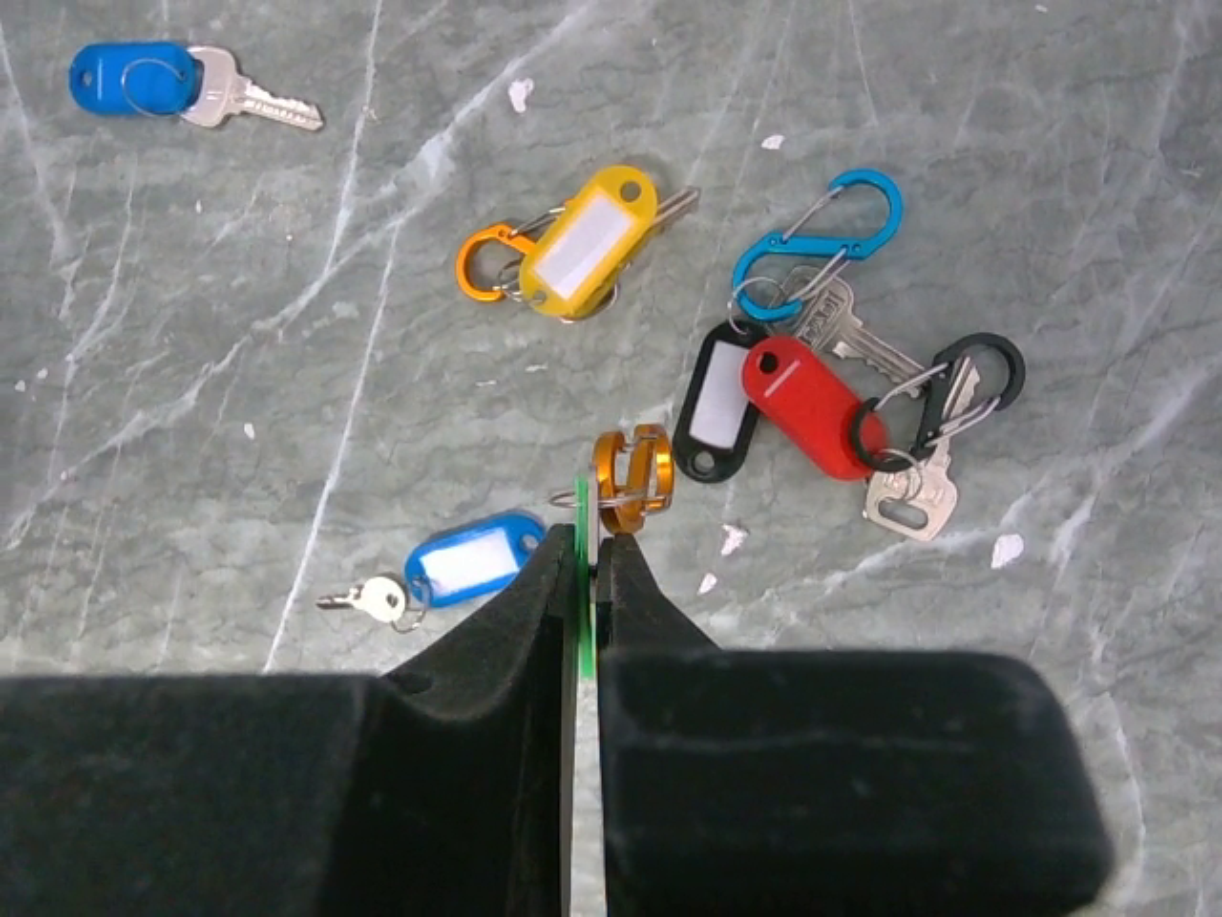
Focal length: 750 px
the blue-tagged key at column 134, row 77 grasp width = 2.2 cm
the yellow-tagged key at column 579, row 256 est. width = 2.3 cm
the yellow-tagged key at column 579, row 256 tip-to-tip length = 4.9 cm
